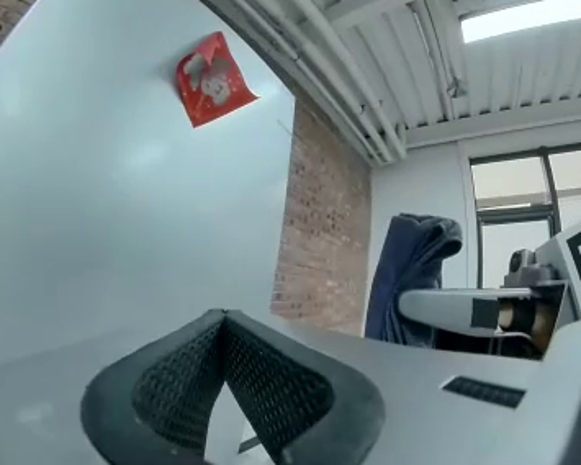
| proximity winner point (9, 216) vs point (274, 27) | Point (9, 216). |
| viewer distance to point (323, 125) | 2.08 m. |
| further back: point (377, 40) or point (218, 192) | Point (377, 40). |
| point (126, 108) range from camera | 0.22 m. |
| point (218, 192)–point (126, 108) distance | 0.18 m. |
